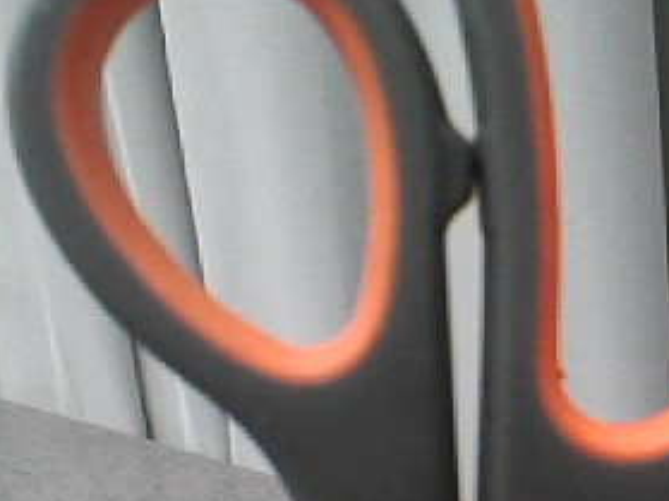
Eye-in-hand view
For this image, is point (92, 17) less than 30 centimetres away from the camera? yes
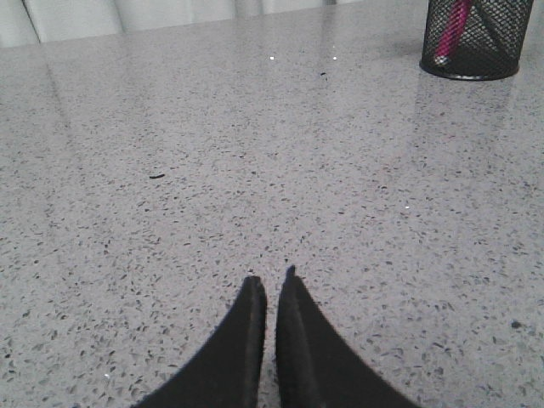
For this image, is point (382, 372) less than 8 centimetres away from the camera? no
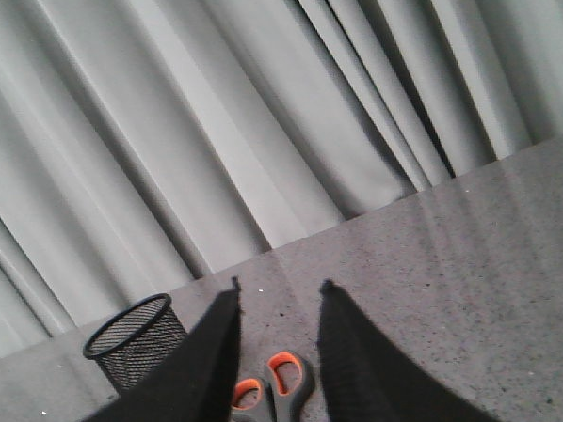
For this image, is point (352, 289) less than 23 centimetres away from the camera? no
